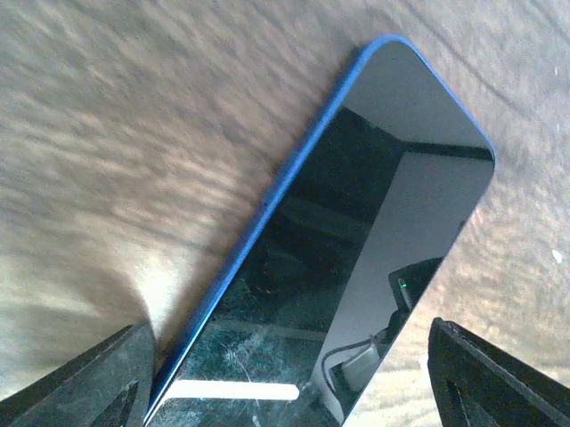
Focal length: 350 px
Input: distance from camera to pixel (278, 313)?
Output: 0.107 meters.
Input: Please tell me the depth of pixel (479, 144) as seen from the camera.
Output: 0.120 meters.
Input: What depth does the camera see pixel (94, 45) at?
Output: 0.074 meters.
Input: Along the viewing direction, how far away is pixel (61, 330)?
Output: 0.088 meters.
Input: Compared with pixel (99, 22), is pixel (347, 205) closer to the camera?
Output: No.
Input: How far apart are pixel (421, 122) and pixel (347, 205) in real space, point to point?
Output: 0.035 meters.
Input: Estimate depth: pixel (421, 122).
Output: 0.108 meters.
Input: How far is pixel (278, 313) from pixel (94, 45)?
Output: 0.084 meters.
